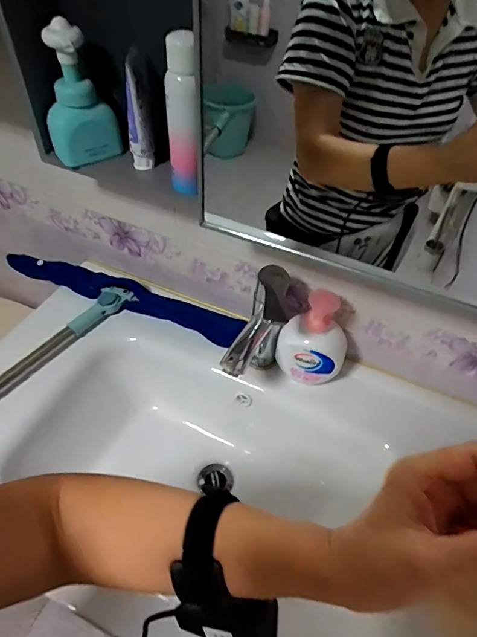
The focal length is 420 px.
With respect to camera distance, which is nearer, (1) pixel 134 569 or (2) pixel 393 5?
(1) pixel 134 569

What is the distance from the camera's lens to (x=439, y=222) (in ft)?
6.195

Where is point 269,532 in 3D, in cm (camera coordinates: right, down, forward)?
(1.9, 13.1, 25.9)

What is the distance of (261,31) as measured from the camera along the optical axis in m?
2.097

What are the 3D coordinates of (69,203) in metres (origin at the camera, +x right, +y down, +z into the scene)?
(-0.285, -0.192, 0.711)

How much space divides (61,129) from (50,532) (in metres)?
0.455

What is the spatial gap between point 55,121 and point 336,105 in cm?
44.7

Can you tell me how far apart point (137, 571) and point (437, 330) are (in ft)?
1.599

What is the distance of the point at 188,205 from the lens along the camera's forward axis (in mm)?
625

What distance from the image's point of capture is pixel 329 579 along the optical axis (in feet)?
0.780

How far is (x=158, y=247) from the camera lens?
70.7cm

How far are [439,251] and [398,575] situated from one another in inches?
78.13

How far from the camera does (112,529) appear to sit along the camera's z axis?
0.286 meters

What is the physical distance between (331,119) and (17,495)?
2.252ft

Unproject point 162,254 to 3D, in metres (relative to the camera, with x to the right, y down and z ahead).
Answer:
(-0.128, -0.107, 0.713)

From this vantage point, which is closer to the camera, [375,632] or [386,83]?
[375,632]

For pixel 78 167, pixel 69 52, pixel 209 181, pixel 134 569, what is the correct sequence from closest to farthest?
1. pixel 134 569
2. pixel 69 52
3. pixel 78 167
4. pixel 209 181

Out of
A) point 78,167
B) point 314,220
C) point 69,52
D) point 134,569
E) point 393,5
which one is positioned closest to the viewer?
point 134,569

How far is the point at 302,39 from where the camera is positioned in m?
0.685

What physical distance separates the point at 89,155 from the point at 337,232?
50.3 cm

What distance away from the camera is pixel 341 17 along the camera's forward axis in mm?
663

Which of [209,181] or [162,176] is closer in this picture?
[162,176]

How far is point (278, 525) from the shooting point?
0.260m
